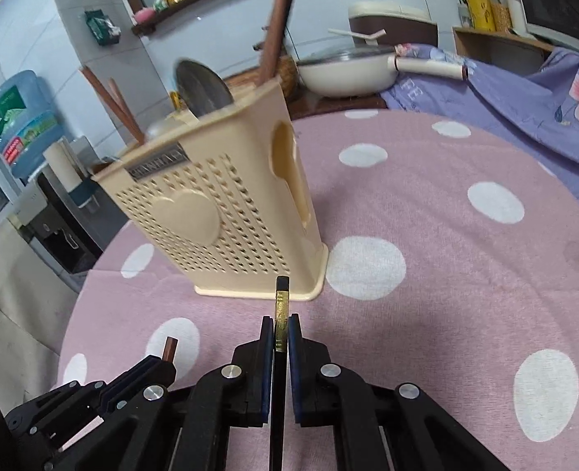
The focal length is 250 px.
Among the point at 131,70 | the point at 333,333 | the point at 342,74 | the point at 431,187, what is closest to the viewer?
the point at 333,333

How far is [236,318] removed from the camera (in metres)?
0.208

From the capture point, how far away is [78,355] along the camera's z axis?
22.9 cm

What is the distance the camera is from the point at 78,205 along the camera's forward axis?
23.73 inches

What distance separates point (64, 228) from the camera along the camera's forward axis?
0.603 m

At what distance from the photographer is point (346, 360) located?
154 mm

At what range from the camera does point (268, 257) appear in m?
0.174

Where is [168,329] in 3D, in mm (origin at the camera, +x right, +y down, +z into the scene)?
(-122, 93, 221)

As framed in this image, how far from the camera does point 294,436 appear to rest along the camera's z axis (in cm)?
12.5

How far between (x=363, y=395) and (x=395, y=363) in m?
0.100

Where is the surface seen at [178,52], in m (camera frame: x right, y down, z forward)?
(-0.462, -0.800, 0.799)

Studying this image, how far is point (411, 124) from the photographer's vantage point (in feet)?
1.250

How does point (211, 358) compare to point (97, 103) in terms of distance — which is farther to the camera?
point (97, 103)

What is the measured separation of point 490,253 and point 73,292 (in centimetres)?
130.4

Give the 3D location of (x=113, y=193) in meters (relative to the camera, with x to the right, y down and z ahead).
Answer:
(-0.130, -0.034, 0.154)

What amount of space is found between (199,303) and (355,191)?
0.688 feet

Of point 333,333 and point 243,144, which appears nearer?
point 243,144

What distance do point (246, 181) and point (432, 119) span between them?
1.412 ft

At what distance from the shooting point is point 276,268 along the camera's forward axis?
18.1cm

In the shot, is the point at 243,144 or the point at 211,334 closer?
the point at 243,144

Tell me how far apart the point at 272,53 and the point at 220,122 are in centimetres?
6.8

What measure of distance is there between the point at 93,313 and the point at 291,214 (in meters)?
0.344

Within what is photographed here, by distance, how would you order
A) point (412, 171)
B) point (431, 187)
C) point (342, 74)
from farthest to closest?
point (342, 74), point (412, 171), point (431, 187)
